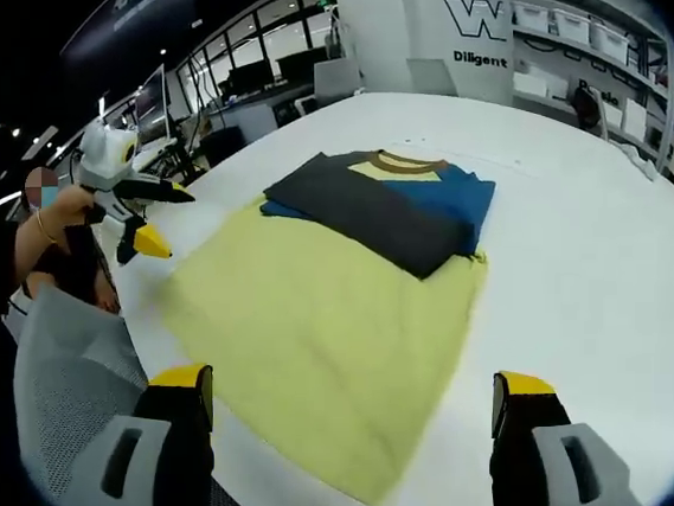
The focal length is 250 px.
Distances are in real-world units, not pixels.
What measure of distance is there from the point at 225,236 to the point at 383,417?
0.316m

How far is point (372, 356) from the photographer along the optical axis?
0.603ft

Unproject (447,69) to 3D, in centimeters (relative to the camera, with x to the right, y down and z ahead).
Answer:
(89.0, -154.0, 151.2)

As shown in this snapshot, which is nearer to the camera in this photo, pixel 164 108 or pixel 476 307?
pixel 476 307

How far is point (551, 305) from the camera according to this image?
168 millimetres

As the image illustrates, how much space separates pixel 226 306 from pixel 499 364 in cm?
26.8

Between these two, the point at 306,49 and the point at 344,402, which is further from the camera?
the point at 306,49

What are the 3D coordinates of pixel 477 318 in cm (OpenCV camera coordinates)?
(12.0, 5.5, 18.4)

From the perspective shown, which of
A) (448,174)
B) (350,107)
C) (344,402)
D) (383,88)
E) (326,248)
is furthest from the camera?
(383,88)

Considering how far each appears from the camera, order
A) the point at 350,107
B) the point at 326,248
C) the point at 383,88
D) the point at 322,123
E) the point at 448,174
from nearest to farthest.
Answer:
the point at 326,248
the point at 448,174
the point at 322,123
the point at 350,107
the point at 383,88

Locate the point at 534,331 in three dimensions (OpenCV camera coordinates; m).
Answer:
(0.170, 0.067, 0.158)

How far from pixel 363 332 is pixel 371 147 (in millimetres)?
396

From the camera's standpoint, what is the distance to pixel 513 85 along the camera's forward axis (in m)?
1.169

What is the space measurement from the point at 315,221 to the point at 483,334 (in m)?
0.237

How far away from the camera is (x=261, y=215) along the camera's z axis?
1.197 feet

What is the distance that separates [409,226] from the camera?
27.4 cm

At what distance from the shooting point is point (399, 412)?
0.147 meters

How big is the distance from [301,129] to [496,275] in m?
0.673

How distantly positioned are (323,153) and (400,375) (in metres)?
0.453

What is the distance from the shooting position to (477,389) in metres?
0.143

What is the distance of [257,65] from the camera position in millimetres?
2216

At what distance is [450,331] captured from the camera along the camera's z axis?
18.3 cm

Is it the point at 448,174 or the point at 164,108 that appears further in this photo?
the point at 164,108
